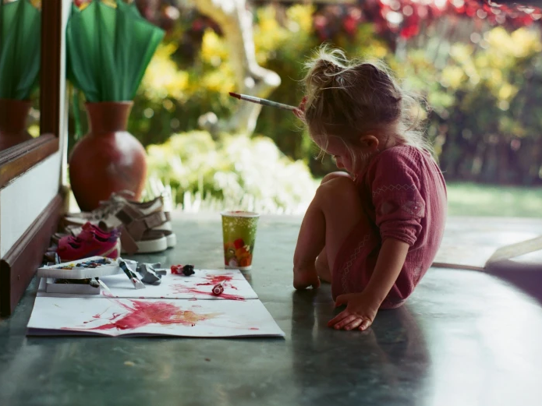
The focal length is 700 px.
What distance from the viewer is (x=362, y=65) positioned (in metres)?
1.65

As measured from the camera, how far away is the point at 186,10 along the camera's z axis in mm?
6339

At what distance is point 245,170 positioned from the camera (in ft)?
15.3

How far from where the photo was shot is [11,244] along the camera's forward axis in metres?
1.59

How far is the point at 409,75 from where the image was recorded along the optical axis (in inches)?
251

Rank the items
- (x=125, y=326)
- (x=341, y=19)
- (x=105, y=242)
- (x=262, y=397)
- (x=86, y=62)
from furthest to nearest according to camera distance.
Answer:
(x=341, y=19), (x=86, y=62), (x=105, y=242), (x=125, y=326), (x=262, y=397)

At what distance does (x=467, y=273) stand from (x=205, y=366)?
46.8 inches

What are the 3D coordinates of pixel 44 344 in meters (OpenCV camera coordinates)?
(-0.42, 0.26, 1.31)

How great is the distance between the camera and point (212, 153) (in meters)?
5.01

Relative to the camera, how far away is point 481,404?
1.11 metres

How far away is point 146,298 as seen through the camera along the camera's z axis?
5.37 feet

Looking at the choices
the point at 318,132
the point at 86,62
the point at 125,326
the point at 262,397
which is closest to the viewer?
the point at 262,397

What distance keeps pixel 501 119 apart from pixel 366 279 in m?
5.35

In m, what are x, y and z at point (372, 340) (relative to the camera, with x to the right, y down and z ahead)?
(0.21, 0.28, 1.44)

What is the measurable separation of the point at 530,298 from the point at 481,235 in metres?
0.97

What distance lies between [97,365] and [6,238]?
473 mm

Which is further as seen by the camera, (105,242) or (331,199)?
(105,242)

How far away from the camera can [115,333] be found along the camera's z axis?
1.37 metres

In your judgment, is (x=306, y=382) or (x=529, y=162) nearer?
(x=306, y=382)

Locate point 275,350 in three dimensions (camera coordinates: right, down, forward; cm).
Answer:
(1, 28, 134)

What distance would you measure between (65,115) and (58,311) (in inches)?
65.5

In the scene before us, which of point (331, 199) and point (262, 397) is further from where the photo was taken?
point (331, 199)

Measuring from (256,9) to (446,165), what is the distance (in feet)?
7.66
